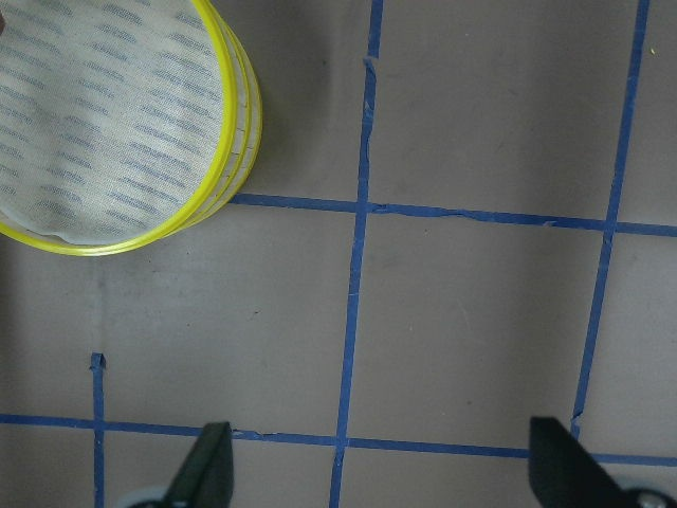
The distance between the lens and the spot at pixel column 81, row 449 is 50.3 cm.
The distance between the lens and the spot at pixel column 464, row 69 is 43.8 cm.
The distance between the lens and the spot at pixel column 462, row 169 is 45.3 cm.
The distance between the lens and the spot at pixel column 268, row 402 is 49.4 cm.
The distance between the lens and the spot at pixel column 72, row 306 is 47.6 cm.
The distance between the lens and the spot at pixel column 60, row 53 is 35.1 cm.
